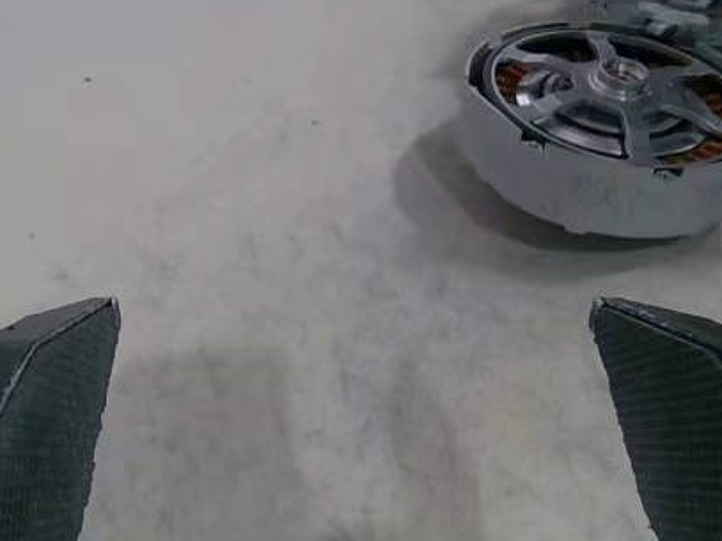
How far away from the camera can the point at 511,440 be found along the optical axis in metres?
0.184

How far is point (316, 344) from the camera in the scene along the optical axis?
0.704 ft

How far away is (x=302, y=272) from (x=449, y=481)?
89mm

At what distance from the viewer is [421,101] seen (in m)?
0.295

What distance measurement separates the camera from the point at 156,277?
24.5cm

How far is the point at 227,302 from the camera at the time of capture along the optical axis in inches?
9.12

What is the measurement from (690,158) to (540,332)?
0.065 meters

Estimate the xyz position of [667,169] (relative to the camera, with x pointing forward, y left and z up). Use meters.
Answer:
(0.201, -0.085, 0.028)

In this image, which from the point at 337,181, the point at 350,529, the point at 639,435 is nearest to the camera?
the point at 639,435

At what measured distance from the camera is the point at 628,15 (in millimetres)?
278

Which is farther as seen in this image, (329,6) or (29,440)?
(329,6)

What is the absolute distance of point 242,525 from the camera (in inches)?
6.98

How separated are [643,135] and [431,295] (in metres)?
0.078

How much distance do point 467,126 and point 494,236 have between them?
0.038 m

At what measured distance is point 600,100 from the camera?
0.224 meters

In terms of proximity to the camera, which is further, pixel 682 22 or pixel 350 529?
pixel 682 22

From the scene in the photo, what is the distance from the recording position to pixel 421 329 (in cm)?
21.3

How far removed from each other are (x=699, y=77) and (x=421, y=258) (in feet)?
0.352

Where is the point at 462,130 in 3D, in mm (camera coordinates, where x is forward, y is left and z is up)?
(242, -34, 48)

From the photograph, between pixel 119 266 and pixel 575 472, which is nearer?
pixel 575 472

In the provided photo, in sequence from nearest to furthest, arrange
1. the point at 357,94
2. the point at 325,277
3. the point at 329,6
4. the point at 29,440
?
1. the point at 29,440
2. the point at 325,277
3. the point at 357,94
4. the point at 329,6

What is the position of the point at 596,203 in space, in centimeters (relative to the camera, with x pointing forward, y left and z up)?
(21.0, -6.9, 2.0)

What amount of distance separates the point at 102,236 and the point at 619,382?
0.706ft
